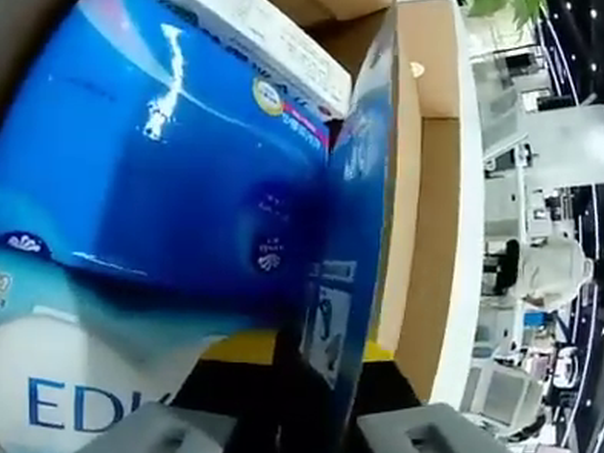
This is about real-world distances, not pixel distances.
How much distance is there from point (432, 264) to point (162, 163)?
24.0 centimetres

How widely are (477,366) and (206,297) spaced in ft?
7.479

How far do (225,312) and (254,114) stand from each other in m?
0.079

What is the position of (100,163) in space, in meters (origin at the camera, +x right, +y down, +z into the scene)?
(-0.059, -0.017, 0.081)

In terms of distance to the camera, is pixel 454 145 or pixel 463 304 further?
pixel 463 304

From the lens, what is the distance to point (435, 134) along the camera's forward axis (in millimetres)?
284

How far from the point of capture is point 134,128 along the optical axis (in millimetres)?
88

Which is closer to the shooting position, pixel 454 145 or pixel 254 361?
pixel 254 361

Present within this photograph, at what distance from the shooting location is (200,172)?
0.351 feet

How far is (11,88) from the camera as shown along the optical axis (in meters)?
0.058

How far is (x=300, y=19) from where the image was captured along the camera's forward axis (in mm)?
176

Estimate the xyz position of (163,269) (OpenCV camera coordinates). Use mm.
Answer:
(-44, 15, 97)

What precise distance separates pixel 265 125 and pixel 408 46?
0.155 meters

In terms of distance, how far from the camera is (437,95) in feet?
0.856

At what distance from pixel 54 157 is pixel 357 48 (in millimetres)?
168

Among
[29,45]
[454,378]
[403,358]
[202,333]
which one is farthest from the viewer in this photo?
[454,378]

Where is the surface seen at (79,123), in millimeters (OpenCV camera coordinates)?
(-65, -28, 75)

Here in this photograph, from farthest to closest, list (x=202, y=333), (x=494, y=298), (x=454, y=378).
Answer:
(x=494, y=298) > (x=454, y=378) > (x=202, y=333)

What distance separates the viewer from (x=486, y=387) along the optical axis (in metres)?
1.708

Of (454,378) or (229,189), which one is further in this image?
(454,378)

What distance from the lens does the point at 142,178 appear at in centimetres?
9.1

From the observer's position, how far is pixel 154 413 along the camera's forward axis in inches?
2.34

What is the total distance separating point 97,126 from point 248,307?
0.276 feet
